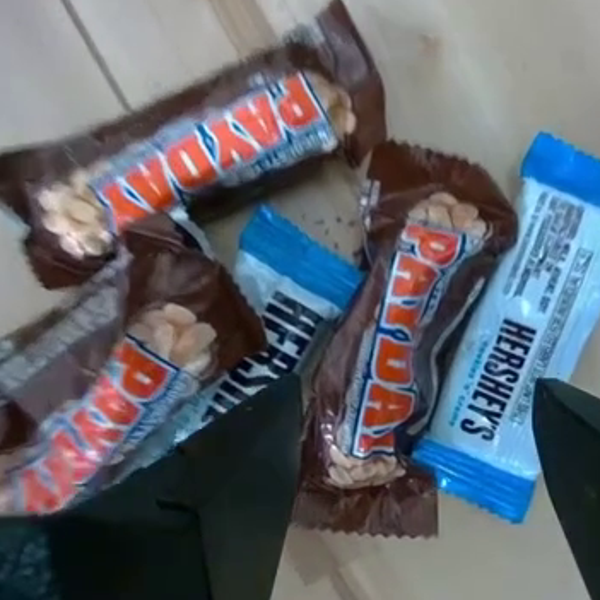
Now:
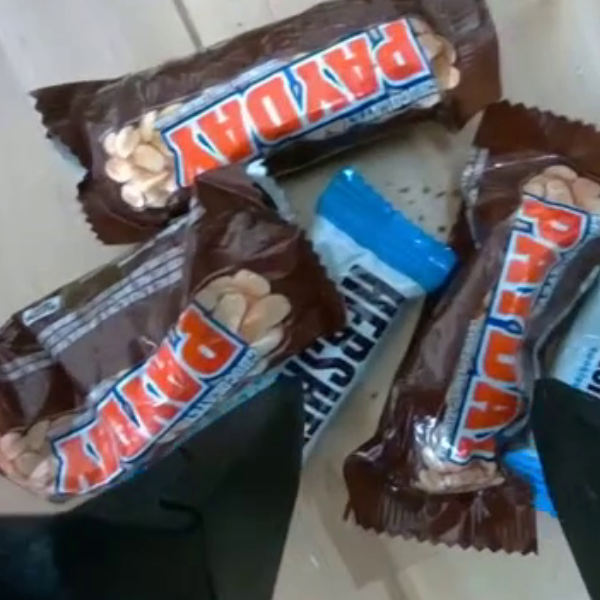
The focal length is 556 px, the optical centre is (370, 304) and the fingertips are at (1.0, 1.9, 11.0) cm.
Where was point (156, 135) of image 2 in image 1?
[87, 191]
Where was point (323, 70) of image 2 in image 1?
[232, 125]
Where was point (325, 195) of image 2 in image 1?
[246, 232]
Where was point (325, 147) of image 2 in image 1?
[243, 190]
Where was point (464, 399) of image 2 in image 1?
[361, 400]
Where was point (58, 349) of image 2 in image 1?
[12, 389]
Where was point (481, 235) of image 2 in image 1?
[373, 257]
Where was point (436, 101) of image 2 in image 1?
[335, 144]
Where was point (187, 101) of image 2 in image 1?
[113, 159]
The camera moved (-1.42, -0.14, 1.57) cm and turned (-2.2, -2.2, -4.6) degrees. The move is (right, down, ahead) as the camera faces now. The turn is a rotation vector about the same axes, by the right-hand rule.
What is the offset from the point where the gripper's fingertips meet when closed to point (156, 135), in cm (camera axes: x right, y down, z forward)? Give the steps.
Match in image 1: (87, 191)
Lens distortion: small
Corrected for the turn = (87, 191) rotated by (2.2, 2.2, 4.6) degrees = (122, 150)
Disparity in x = 122 − 156 = -34 px
Pixels from centre = 122 − 370 = -248 px
Depth = (focal length × move right − pixels from centre × move ahead) ÷ disparity = (556 × (-1.42) − (-248) × 1.57) ÷ (-34) = (-789.52 − (-389.36)) ÷ (-34) = -400.16 ÷ (-34) = 11.8 cm
Right of the camera = (x − centre x) × depth ÷ focal length = (156 − 370) × 11.8 ÷ 556 = -4.5 cm
Down from the camera = (y − centre y) × depth ÷ focal length = (135 − 304) × 11.8 ÷ 556 = -3.6 cm
From the fingertips = (right, down, depth) − fingertips = (-4.5, -3.6, 11.8) − (1.0, 1.9, 11.0) = (-5.5, -5.5, 0.8) cm
Would the fingertips close on that exact spot? no
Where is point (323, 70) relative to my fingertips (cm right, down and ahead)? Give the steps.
Match in image 1: (232, 125)
Lens distortion: small
Corrected for the turn = (232, 125) rotated by (2.2, 2.2, 4.6) degrees = (268, 93)
Disparity in x = 268 − 323 = -55 px
Pixels from centre = 268 − 370 = -102 px
Depth = (focal length × move right − pixels from centre × move ahead) ÷ disparity = (556 × (-1.42) − (-102) × 1.57) ÷ (-55) = (-789.52 − (-160.14)) ÷ (-55) = -629.38 ÷ (-55) = 11.4 cm
Right of the camera = (x − centre x) × depth ÷ focal length = (323 − 370) × 11.4 ÷ 556 = -1.0 cm
Down from the camera = (y − centre y) × depth ÷ focal length = (70 − 304) × 11.4 ÷ 556 = -4.8 cm
From the fingertips = (right, down, depth) − fingertips = (-1.0, -4.8, 11.4) − (1.0, 1.9, 11.0) = (-2.0, -6.7, 0.4) cm
Would the fingertips close on that exact spot? no
